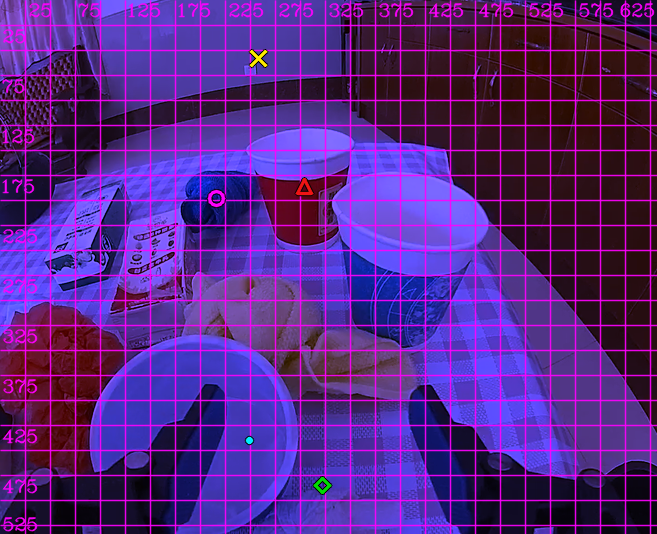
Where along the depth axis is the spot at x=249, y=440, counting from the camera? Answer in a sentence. The camera's distance to the spot at x=249, y=440 comes out to 15.3cm.
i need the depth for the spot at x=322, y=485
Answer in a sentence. The z-distance from the camera to the spot at x=322, y=485 is 13.6cm.
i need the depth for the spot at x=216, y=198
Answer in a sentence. Measured from the camera, the spot at x=216, y=198 is 24.9cm away.
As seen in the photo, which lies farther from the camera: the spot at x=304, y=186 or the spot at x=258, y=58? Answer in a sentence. In this photo, of the spot at x=304, y=186 and the spot at x=258, y=58, the more distant one is the spot at x=258, y=58.
